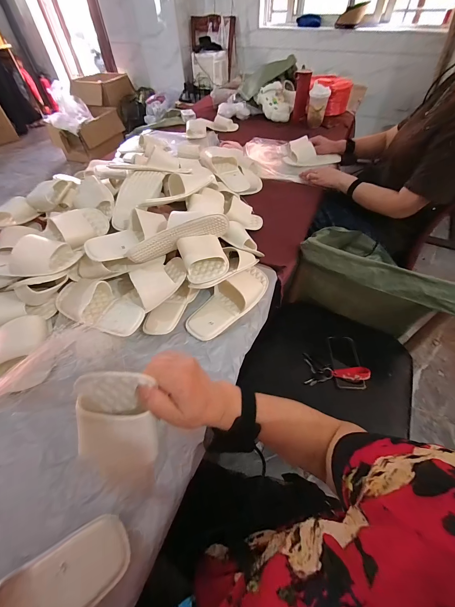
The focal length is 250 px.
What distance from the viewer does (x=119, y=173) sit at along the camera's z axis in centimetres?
77.6

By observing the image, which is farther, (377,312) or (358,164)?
(358,164)

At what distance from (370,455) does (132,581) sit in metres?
0.351

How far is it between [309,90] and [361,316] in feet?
3.905

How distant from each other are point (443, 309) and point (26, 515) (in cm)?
90.9

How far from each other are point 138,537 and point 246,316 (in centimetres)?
41.2

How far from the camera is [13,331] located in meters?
0.504

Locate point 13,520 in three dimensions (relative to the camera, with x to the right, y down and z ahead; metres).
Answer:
(-0.313, 0.318, 0.362)

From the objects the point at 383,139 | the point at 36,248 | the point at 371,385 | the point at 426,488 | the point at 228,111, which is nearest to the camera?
the point at 426,488

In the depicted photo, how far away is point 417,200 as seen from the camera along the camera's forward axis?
0.753 m

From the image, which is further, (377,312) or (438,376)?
(438,376)

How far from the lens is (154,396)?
276 mm

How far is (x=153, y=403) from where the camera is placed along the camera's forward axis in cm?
27.5

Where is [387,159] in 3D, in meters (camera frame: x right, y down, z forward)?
(0.566, -0.510, 0.876)

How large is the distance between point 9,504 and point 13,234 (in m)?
0.562

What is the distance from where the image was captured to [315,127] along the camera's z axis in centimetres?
132.8

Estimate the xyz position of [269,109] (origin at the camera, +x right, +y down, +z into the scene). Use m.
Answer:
(0.233, -1.077, 1.374)

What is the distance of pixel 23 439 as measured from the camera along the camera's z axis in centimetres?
42.2

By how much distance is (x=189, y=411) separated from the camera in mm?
282

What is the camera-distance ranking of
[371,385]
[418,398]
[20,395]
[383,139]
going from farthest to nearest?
[418,398] → [383,139] → [371,385] → [20,395]

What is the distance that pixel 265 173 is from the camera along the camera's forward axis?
97.7 cm

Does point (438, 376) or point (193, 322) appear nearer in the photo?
point (193, 322)

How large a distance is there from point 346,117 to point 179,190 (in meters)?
1.370
